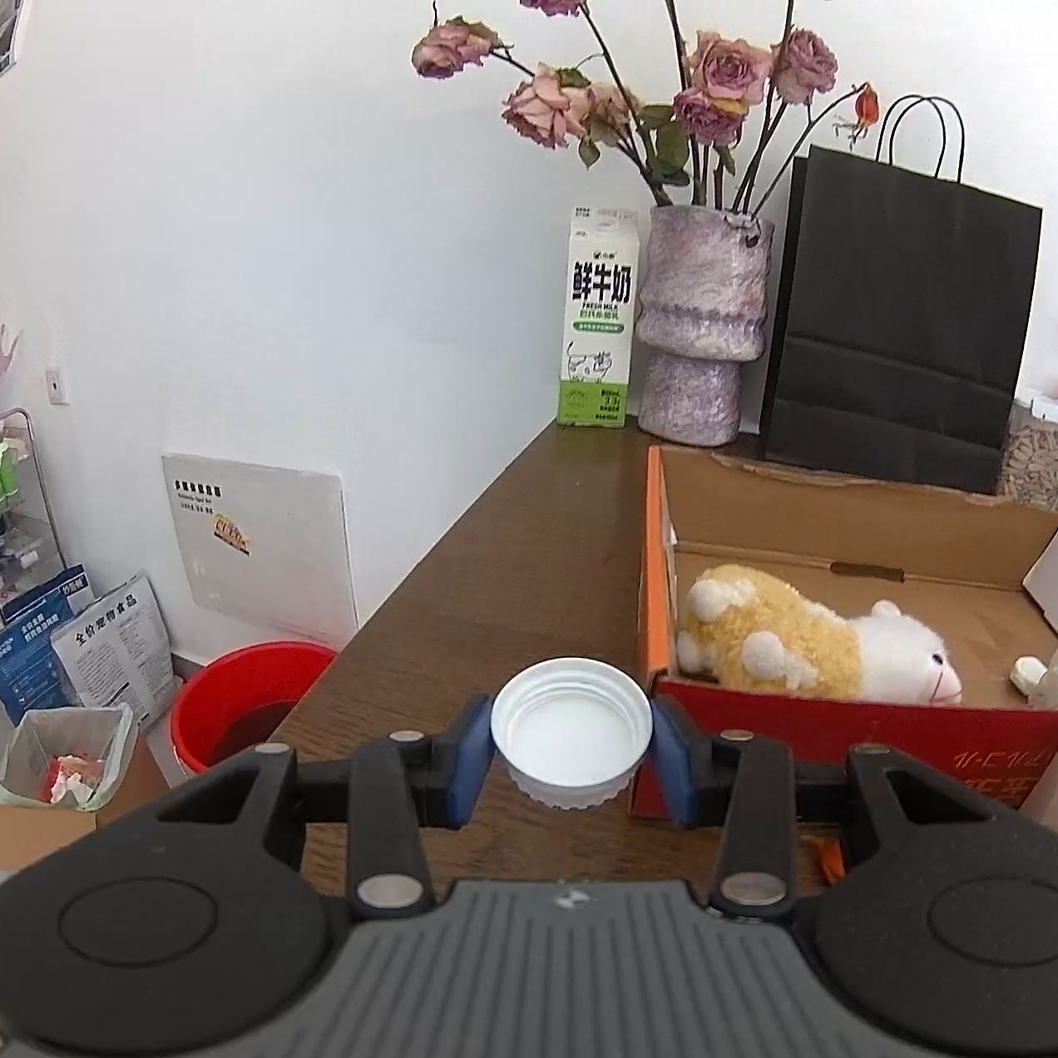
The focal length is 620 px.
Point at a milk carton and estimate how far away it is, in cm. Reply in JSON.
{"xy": [604, 238], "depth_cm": 57.2}
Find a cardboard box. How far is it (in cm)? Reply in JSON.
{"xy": [1006, 580], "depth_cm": 39.8}
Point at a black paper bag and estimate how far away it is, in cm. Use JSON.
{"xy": [909, 275], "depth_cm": 50.0}
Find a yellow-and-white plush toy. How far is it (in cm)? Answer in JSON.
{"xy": [752, 632], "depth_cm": 25.0}
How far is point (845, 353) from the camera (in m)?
0.548
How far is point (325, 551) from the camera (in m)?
0.966
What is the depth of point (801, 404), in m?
0.580
